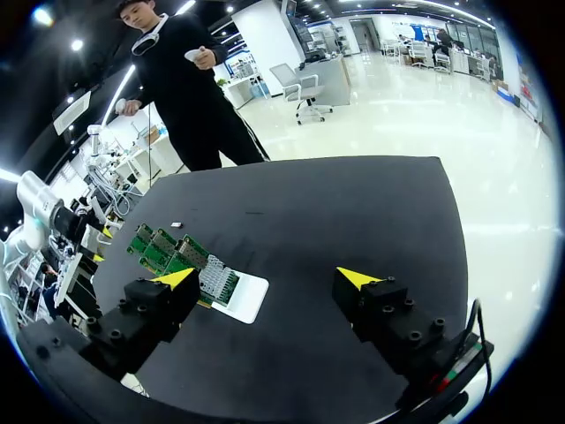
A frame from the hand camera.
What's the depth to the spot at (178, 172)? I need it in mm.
~3050 millimetres.
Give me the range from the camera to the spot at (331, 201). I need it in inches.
~13.4 inches.
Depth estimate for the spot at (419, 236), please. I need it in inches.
~8.7 inches.
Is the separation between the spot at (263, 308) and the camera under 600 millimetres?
Yes.
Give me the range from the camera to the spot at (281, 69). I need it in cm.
~207.4 centimetres.
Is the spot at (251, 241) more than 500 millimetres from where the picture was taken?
No.
